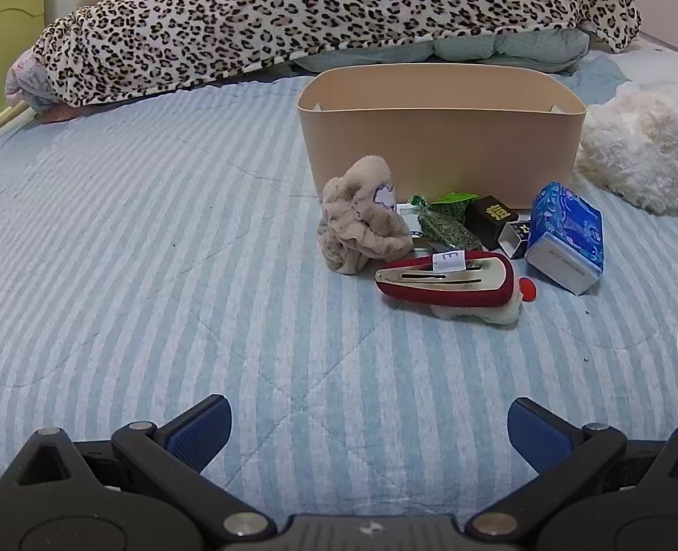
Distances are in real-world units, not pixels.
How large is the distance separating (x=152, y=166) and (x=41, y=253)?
205 mm

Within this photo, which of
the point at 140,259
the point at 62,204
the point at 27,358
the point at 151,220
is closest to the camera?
the point at 27,358

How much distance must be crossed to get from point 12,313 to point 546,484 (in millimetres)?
498

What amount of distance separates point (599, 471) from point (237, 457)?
23.4 cm

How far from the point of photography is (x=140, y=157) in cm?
59.8

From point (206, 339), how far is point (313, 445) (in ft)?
0.418

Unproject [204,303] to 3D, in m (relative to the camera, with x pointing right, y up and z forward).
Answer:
(-0.117, -0.023, 0.356)

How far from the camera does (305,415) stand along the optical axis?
0.274 meters

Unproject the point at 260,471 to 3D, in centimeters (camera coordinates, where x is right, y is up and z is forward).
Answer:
(-5.2, -12.3, 24.6)

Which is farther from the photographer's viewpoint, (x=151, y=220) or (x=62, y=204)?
(x=62, y=204)

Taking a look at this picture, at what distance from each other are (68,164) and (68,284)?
36.6 centimetres

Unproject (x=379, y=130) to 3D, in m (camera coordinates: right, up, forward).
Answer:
(0.036, 0.133, 0.374)

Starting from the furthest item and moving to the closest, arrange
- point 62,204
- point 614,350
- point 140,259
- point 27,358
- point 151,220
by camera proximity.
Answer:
1. point 62,204
2. point 151,220
3. point 140,259
4. point 27,358
5. point 614,350

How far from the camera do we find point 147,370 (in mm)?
307

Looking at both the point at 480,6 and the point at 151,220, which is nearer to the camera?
the point at 151,220

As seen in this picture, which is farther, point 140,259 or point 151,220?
point 151,220

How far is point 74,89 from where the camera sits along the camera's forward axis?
2.587ft

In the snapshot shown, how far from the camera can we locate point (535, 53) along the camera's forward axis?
795 millimetres

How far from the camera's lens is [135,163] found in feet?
1.910

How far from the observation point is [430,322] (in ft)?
1.054

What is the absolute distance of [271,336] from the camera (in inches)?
12.68

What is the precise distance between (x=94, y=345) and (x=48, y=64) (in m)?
0.871

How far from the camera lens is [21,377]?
303 millimetres
